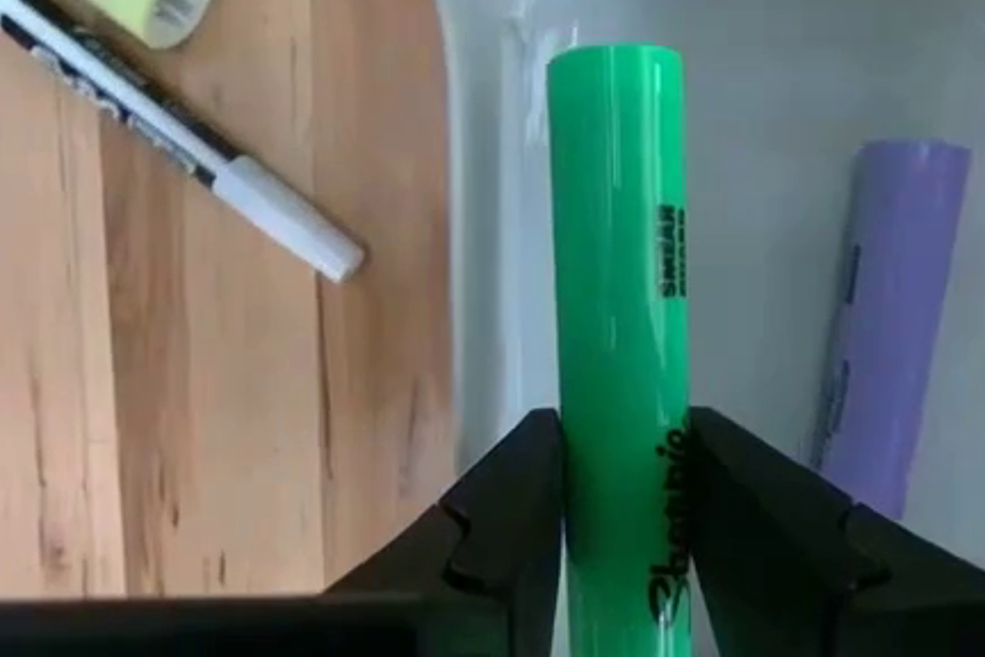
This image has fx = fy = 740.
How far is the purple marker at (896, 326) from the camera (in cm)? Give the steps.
True size ≈ 1.9 cm
Edge pixels: (833, 316), (936, 333)
Apparent size = √((936 − 833)² + (333 − 316)²) = 104 px
Distance = focal length × true size ÷ apparent size = 740 × 1.9 ÷ 104 = 13.5 cm
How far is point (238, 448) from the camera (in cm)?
15.8
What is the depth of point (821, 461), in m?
0.148
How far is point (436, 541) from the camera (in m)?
0.067
